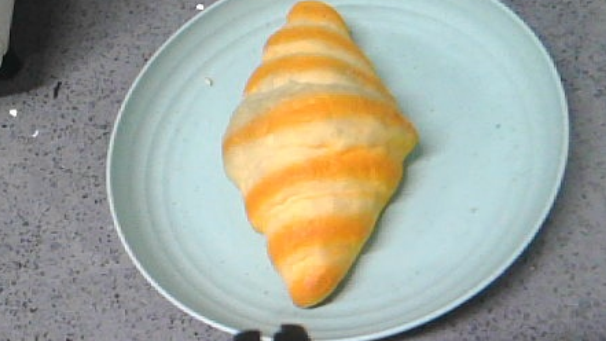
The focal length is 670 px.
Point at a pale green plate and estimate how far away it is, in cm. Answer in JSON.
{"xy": [477, 197], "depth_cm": 29.0}
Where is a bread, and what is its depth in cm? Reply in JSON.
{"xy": [319, 149], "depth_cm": 27.0}
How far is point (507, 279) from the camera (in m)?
0.271
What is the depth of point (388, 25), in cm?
34.6
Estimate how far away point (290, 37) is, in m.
0.309
